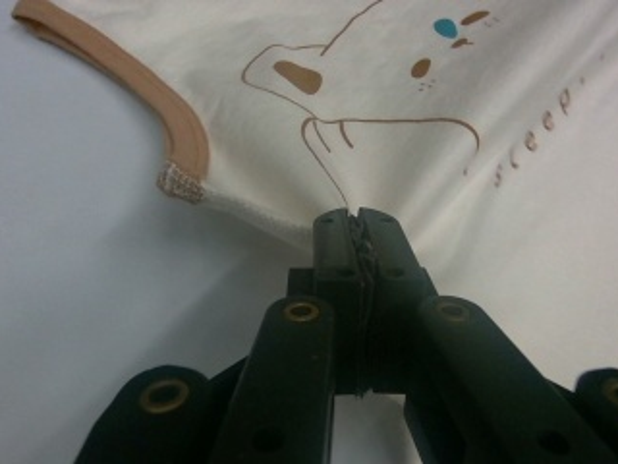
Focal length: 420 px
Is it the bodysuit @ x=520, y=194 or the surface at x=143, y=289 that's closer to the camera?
surface at x=143, y=289
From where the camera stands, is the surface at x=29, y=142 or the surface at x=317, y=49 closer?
surface at x=29, y=142
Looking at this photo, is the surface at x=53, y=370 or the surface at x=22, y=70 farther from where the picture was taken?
surface at x=22, y=70
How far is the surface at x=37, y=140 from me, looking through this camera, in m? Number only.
0.162
